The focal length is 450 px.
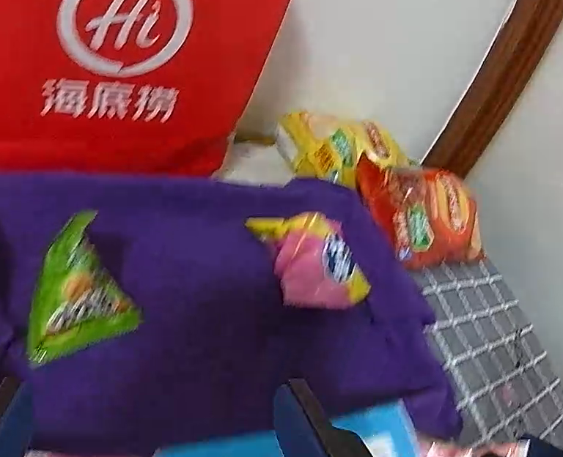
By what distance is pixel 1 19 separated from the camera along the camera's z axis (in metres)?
0.210

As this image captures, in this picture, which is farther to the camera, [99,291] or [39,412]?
[99,291]

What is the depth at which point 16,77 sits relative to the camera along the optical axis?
9.64 inches

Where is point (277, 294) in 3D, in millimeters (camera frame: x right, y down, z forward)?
(-3, 51, 349)

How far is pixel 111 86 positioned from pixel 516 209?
0.632 metres

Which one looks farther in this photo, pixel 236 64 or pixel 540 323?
pixel 540 323

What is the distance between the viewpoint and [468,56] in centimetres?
61.8

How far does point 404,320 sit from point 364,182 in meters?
0.152

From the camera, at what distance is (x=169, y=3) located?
254mm

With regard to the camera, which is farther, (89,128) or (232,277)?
(232,277)

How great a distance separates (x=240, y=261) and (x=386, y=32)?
358 mm

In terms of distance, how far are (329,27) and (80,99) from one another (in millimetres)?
310

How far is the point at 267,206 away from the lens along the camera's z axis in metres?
0.386

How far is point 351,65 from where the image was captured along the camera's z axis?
1.751 feet

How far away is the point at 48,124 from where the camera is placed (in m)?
0.283

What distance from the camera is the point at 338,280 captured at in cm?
33.1

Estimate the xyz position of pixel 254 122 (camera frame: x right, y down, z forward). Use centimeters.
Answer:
(-2.8, -12.6, 53.0)

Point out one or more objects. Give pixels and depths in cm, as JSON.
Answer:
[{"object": "green triangular packet", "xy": [74, 304], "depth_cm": 23.1}, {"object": "red paper bag", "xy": [118, 11], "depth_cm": 24.3}, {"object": "pink-and-yellow packet", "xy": [316, 260], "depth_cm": 31.7}, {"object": "purple towel", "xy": [199, 333], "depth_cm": 29.3}]
